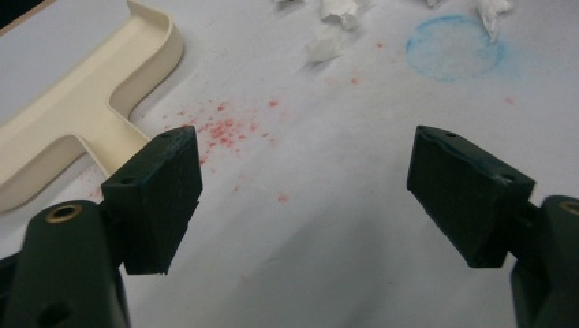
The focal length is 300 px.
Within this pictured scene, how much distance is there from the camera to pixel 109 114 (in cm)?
19.6

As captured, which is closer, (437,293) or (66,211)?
(66,211)

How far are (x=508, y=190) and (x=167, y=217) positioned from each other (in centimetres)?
8.6

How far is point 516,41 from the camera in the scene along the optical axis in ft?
0.479

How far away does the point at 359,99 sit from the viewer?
0.153 meters

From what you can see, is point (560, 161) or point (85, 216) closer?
point (85, 216)

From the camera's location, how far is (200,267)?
0.130 m

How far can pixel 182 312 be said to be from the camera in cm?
12.2

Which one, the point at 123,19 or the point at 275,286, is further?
the point at 123,19

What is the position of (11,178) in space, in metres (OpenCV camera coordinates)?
(-0.154, 0.008, 0.163)

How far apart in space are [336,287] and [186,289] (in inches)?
2.53

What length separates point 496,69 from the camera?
0.464 feet

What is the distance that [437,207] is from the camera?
0.090 meters

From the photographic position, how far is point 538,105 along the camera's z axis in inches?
5.01

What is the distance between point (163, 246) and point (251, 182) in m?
0.070

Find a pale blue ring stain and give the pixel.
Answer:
(452,47)

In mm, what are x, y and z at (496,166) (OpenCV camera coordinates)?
(52, 0, 75)

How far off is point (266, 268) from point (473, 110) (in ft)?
0.379
